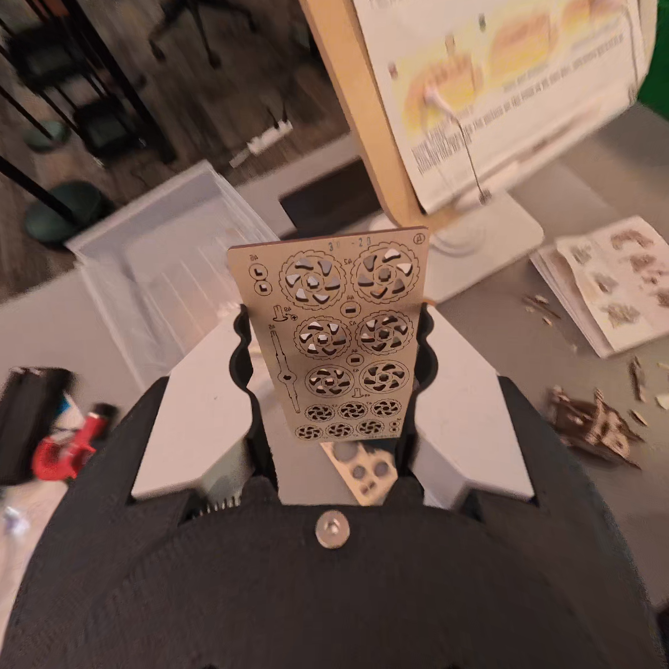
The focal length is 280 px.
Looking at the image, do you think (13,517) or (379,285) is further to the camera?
(13,517)

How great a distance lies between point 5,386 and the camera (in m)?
0.374

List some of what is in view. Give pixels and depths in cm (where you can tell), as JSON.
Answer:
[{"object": "thin wooden parts sheet", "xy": [344, 336], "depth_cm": 14.7}, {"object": "part-built wooden model", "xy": [593, 430], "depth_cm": 27.5}, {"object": "clear plastic bin", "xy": [163, 260]}, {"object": "printed sheet", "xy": [507, 90], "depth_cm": 23.8}]

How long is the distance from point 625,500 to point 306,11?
1.761 ft

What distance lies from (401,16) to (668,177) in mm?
536

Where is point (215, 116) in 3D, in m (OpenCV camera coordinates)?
(-0.668, -1.221, 1.575)

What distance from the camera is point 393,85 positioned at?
205 mm

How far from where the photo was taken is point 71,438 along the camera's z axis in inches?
14.21

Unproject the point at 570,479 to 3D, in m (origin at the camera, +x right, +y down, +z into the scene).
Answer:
(0.051, 0.031, 0.060)

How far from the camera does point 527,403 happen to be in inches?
3.09

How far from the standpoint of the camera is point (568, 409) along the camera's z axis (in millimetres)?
335

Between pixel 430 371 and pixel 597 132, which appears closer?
pixel 430 371

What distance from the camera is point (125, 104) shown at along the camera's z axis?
153.5cm

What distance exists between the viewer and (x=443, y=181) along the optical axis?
0.789 feet

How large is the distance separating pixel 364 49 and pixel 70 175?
205.6cm

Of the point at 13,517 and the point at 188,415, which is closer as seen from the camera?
the point at 188,415

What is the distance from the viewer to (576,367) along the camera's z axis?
1.184 ft

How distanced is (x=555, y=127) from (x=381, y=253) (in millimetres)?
280
